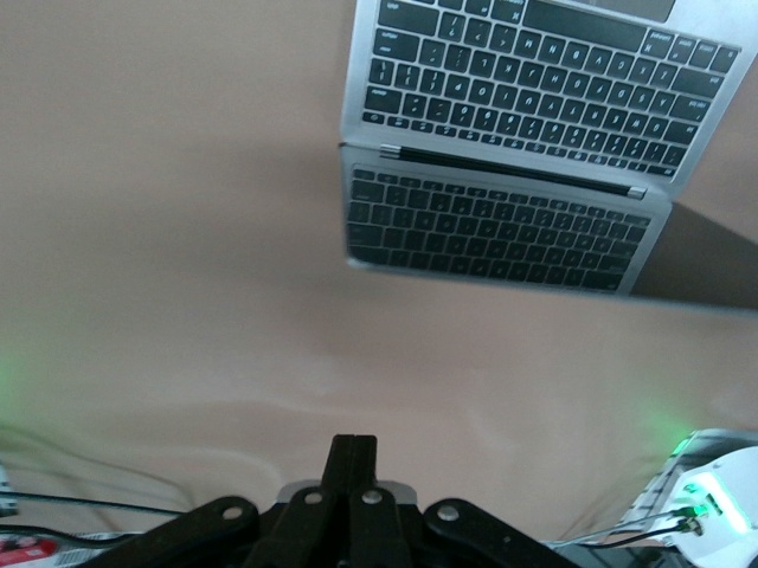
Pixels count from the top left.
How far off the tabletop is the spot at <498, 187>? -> 0.0 centimeters
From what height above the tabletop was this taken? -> 36.0 centimeters
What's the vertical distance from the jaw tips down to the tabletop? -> 25.3 centimeters
